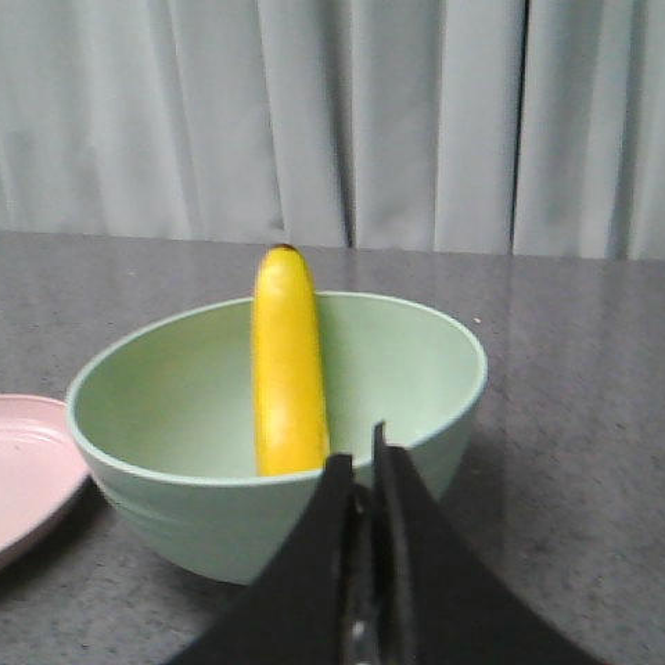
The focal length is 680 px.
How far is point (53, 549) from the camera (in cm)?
36.5
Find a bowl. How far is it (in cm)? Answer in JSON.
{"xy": [161, 402], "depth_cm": 39.1}
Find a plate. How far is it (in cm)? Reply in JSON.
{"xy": [2, 470], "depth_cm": 42.9}
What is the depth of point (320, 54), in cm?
76.9
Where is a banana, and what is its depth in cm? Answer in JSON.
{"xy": [287, 367], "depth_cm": 37.5}
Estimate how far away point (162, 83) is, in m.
0.84
